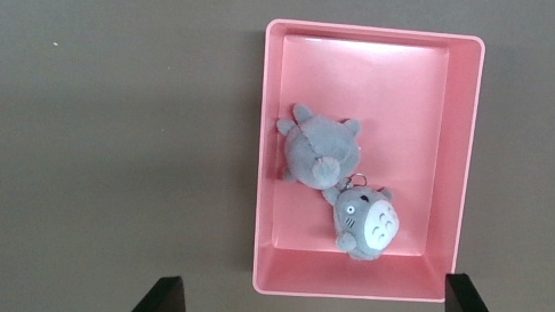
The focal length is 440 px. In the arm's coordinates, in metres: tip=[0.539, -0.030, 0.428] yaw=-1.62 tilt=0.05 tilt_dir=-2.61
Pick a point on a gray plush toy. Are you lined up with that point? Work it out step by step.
Gray plush toy: at (322, 148)
Where the gripper would land: (323, 121)
Gap right in the picture ≈ -0.001 m
Gap up in the picture ≈ -0.028 m
Picture right, in the arm's axes = (cos(yaw), sin(yaw)) = (cos(-1.62), sin(-1.62)) = (-0.049, -0.999)
Picture up, in the arm's axes = (-sin(yaw), cos(yaw)) = (0.999, -0.049)
Move = gap right × picture right + gap up × picture up = -0.001 × (-0.049, -0.999) + (-0.028) × (0.999, -0.049) = (-0.028, 0.002) m
Target = tip + move = (0.539, -0.030) + (-0.028, 0.002) = (0.511, -0.028) m
Length of the move = √((-0.028)² + 0.002²) = 0.028 m
Lined up (within 0.02 m)? 0.028 ≥ 0.02, so no
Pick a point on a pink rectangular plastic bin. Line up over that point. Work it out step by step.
Pink rectangular plastic bin: at (408, 85)
Where the gripper would land: (323, 121)
Gap right in the picture ≈ 0.113 m
Gap up in the picture ≈ 0.039 m
Picture right, in the arm's axes = (cos(yaw), sin(yaw)) = (cos(-1.62), sin(-1.62)) = (-0.049, -0.999)
Picture up, in the arm's axes = (-sin(yaw), cos(yaw)) = (0.999, -0.049)
Move = gap right × picture right + gap up × picture up = 0.113 × (-0.049, -0.999) + 0.039 × (0.999, -0.049) = (0.033, -0.115) m
Target = tip + move = (0.539, -0.030) + (0.033, -0.115) = (0.572, -0.145) m
Length of the move = √(0.033² + (-0.115)²) = 0.120 m
Lined up before the move (within 0.02 m)? 0.120 ≥ 0.02, so no
